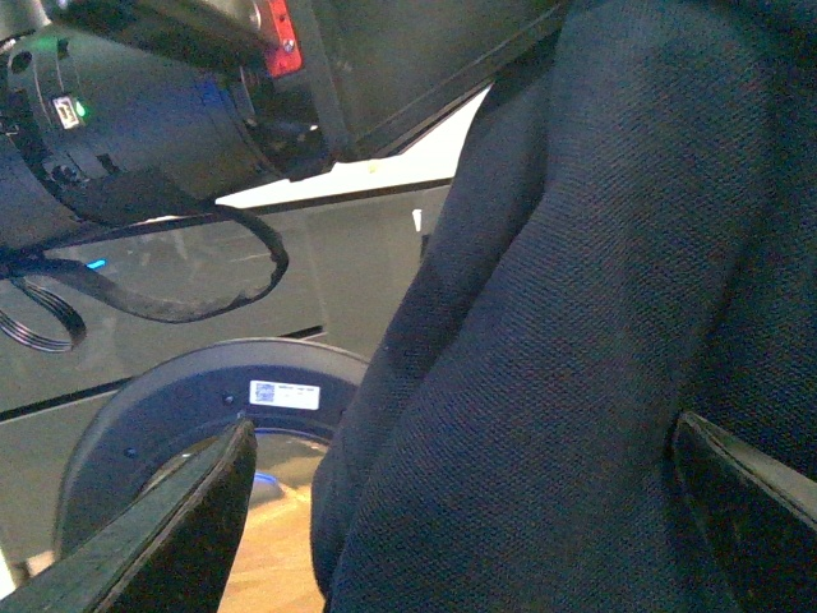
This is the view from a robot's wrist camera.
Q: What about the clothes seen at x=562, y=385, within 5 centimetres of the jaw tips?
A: Yes.
